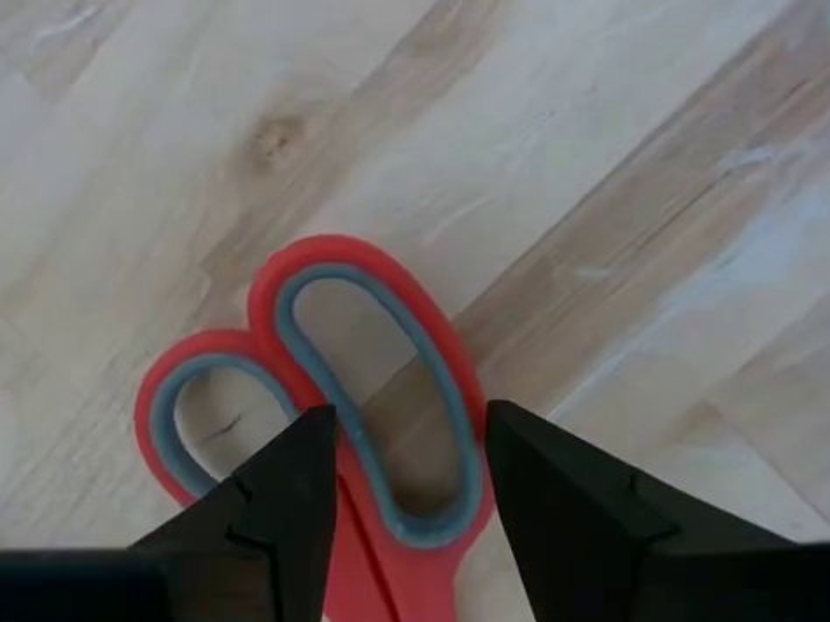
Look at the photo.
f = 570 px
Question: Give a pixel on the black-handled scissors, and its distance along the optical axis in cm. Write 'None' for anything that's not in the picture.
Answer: None

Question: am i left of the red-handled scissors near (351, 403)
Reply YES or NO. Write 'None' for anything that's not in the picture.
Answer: NO

